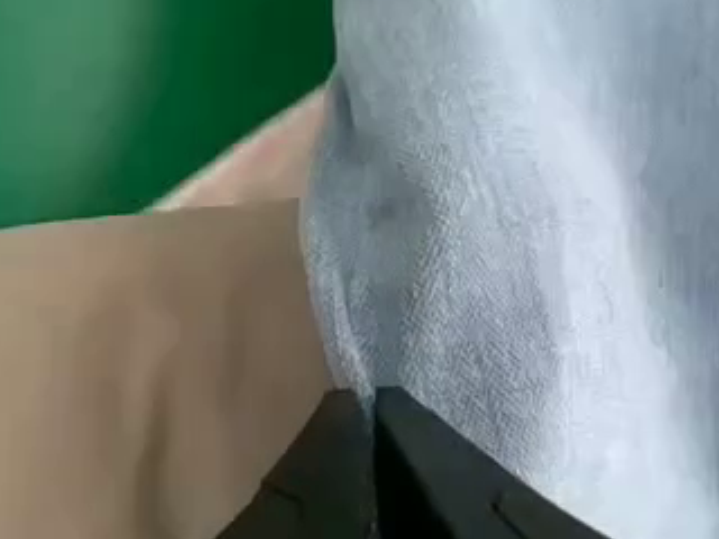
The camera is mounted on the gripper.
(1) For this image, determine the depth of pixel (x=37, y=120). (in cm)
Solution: 19.2
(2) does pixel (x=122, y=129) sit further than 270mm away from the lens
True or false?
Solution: False
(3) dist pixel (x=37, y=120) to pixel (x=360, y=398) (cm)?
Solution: 13.9
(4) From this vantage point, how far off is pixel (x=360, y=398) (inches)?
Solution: 4.0
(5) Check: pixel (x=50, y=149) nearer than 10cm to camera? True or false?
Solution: False
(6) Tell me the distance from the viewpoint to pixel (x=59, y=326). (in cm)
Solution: 16.5
